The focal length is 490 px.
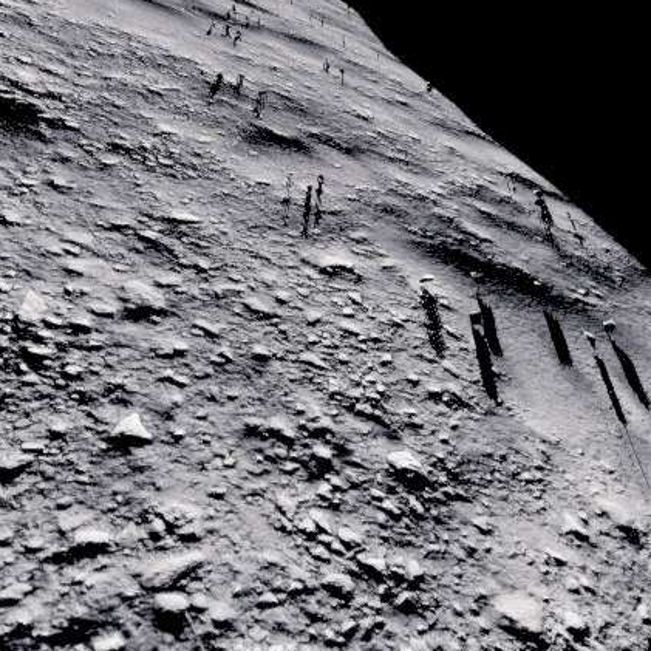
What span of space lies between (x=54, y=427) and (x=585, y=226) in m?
3.59

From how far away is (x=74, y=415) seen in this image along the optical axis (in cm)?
102

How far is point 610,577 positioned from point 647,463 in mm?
556

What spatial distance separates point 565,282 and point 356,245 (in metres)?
1.26

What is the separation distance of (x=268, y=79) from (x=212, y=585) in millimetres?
3286

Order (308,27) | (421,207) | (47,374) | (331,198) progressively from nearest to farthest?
(47,374), (331,198), (421,207), (308,27)

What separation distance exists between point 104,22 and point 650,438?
145 inches

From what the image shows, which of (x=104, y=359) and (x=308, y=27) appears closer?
(x=104, y=359)

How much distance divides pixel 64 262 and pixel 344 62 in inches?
175

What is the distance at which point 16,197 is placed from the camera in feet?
4.82

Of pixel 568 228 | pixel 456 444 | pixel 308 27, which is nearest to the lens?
pixel 456 444

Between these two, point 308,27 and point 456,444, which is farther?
point 308,27

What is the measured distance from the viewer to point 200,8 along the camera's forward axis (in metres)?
4.50

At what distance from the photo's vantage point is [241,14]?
4917 mm

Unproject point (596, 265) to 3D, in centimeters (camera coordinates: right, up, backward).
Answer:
(166, 38, -293)

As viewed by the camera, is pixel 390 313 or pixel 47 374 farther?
pixel 390 313

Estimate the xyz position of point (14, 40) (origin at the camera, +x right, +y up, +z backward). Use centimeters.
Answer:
(-149, 138, -228)

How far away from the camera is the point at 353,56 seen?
17.5ft

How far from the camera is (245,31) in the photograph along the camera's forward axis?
439 cm

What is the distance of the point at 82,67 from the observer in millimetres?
2343

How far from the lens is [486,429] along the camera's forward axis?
1.44 meters

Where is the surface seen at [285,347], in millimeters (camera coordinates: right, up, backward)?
(-108, -50, -1393)

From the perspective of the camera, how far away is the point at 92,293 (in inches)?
50.6
